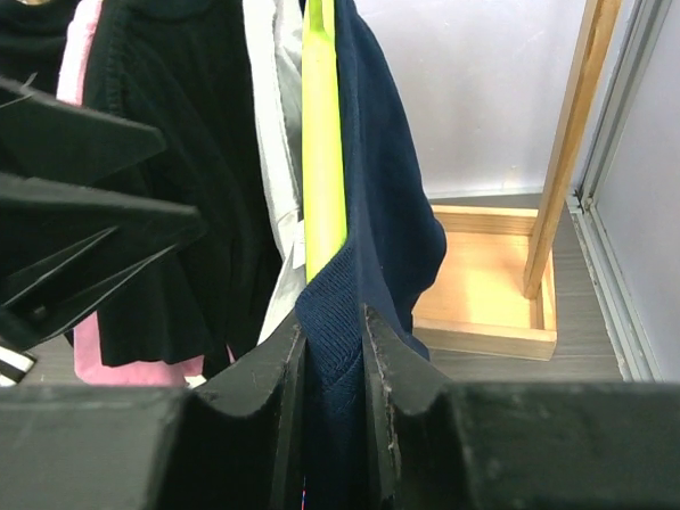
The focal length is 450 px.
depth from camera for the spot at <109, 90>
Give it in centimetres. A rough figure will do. Approximately 31 centimetres
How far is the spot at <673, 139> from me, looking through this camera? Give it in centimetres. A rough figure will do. Approximately 55 centimetres
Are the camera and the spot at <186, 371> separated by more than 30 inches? No
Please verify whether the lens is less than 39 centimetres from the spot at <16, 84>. Yes
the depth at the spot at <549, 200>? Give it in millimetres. Approximately 500 millimetres
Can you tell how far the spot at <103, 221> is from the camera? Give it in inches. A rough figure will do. Approximately 7 inches
